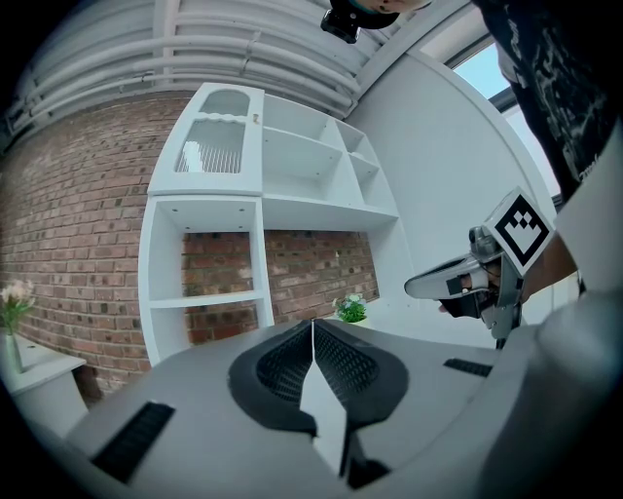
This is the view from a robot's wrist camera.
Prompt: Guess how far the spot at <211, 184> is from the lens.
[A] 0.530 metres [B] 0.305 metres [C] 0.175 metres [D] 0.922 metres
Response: B

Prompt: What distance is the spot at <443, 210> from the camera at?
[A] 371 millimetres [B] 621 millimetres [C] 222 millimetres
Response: B

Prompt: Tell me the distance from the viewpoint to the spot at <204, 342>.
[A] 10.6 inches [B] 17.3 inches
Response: B

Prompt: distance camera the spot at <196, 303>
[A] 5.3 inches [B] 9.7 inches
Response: B

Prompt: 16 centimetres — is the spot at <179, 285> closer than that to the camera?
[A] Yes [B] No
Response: B

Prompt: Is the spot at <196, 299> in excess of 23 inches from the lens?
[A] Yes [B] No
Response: B

